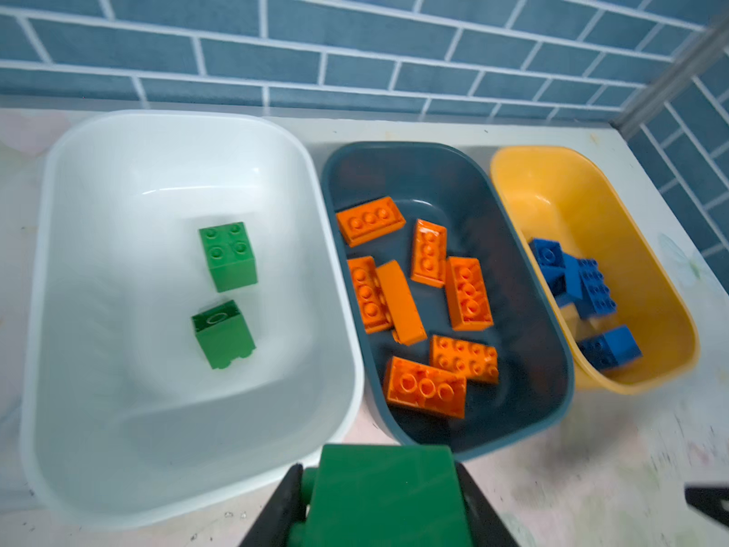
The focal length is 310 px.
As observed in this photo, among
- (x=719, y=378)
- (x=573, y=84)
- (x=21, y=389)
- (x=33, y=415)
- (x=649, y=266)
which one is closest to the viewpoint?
(x=33, y=415)

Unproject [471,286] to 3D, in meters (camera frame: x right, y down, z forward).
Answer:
(0.101, 0.013, 0.286)

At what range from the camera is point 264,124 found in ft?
0.835

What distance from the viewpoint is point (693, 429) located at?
0.312m

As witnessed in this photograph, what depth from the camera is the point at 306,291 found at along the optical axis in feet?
0.871

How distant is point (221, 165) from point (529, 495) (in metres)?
0.372

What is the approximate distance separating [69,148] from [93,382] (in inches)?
5.55

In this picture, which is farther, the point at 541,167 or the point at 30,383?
the point at 541,167

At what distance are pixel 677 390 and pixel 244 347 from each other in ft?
1.518

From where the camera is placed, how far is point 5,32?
27.6 cm

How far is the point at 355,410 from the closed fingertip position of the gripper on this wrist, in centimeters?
8.8

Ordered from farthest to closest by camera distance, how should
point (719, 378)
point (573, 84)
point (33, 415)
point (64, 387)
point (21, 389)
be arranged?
point (573, 84), point (719, 378), point (21, 389), point (64, 387), point (33, 415)

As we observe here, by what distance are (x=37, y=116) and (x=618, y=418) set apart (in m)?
0.605

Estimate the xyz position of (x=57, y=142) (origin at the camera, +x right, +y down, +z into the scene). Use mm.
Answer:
(-194, -77, 208)

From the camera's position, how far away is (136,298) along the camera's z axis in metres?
0.235

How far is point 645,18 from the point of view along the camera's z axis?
41.7 cm

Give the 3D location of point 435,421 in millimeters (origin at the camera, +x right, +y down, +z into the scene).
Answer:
(59, 114, 243)

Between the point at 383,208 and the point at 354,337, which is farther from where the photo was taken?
the point at 383,208

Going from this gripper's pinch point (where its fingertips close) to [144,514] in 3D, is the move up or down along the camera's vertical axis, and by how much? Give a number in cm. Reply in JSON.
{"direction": "down", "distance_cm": 4.6}

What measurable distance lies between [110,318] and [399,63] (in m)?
0.381

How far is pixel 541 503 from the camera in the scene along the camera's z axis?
241 millimetres

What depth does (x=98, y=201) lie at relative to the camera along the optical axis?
235 mm

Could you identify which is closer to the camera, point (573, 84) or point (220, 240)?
point (220, 240)

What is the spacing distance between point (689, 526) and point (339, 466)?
0.408 metres

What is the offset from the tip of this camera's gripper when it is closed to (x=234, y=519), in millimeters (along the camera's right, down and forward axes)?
(-87, 92, 102)

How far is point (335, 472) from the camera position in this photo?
72mm

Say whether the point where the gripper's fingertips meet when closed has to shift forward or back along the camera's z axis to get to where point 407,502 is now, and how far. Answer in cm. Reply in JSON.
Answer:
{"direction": "back", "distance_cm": 2.4}
